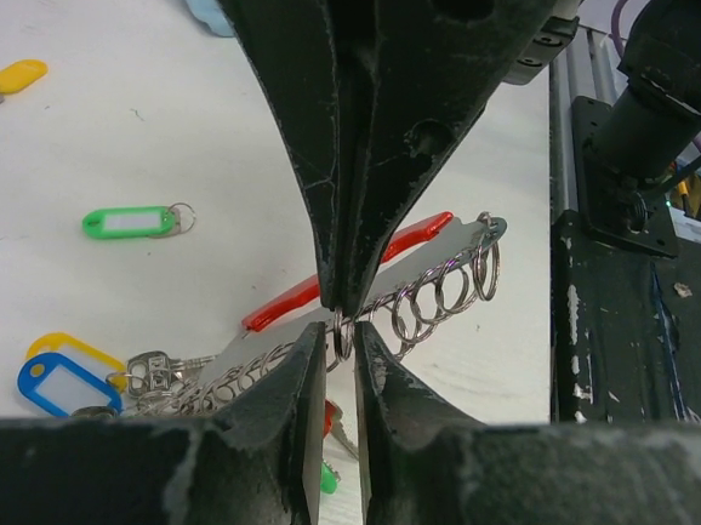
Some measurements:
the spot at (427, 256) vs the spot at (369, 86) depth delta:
9 cm.
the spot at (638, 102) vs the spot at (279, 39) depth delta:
27 cm.
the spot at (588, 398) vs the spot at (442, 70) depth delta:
19 cm.
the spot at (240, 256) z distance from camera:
27 cm.
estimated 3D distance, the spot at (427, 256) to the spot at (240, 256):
14 cm.
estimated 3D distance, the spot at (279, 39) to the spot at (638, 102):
35 cm.
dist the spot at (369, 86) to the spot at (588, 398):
24 cm.
